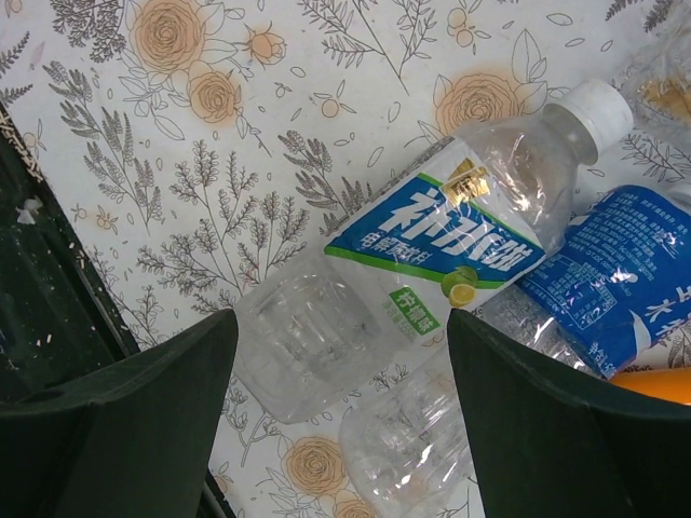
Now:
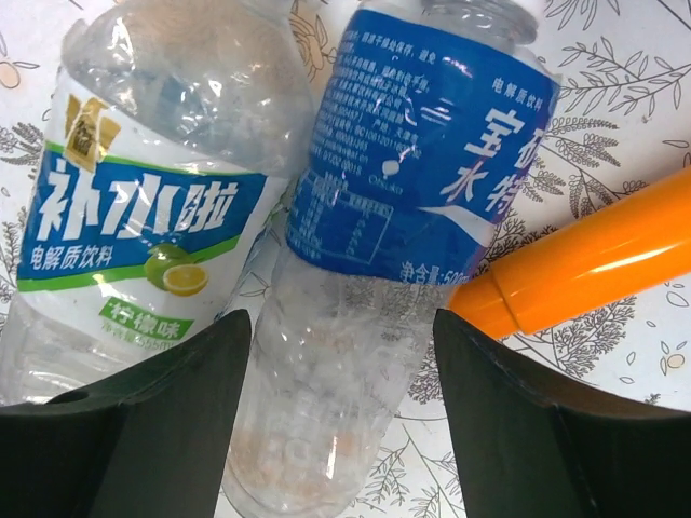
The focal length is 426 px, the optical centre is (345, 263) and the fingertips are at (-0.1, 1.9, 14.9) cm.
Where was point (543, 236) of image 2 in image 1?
[642, 371]
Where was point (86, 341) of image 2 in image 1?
[359, 309]
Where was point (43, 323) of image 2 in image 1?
[334, 282]
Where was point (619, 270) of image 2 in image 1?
out of view
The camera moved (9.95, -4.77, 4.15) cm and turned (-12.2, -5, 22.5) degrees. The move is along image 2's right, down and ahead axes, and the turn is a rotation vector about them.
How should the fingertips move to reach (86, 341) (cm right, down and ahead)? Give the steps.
Same point in image 1: (359, 309)
Lens distortion: small
With the camera's turn undone = (359, 309) rotated by (12.2, 5, -22.5) degrees = (395, 204)
Disparity in x = 395 - 86 = 309 px
Pixels from centre = 395 - 345 = 50 px
Depth = (focal length * move right - pixels from centre * move ahead) / disparity = (426 * 9.95 - 50 * 4.15) / 309 = (4238.7 - 207.5) / 309 = 4031.2 / 309 = 13.0 cm
Right of the camera = (x - centre x) * depth / focal length = (86 - 345) * 13.0 / 426 = -7.9 cm
Down from the camera = (y - centre y) * depth / focal length = (341 - 263) * 13.0 / 426 = 2.4 cm
From the fingertips = (right, down, depth) - fingertips = (-7.9, 2.4, 13.0) - (-0.1, 1.9, 14.9) = (-7.8, 0.5, -1.9) cm
Between the fingers? no
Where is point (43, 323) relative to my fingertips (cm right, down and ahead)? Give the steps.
Same point in image 1: (334, 282)
Lens distortion: small
With the camera's turn undone = (334, 282) rotated by (12.2, 5, -22.5) degrees = (361, 188)
Disparity in x = 361 - 43 = 318 px
Pixels from centre = 361 - 345 = 16 px
Depth = (focal length * move right - pixels from centre * move ahead) / disparity = (426 * 9.95 - 16 * 4.15) / 318 = (4238.7 - 66.4) / 318 = 4172.3 / 318 = 13.1 cm
Right of the camera = (x - centre x) * depth / focal length = (43 - 345) * 13.1 / 426 = -9.3 cm
Down from the camera = (y - centre y) * depth / focal length = (323 - 263) * 13.1 / 426 = 1.8 cm
From the fingertips = (right, down, depth) - fingertips = (-9.3, 1.8, 13.1) - (-0.1, 1.9, 14.9) = (-9.2, -0.1, -1.8) cm
Between the fingers? no
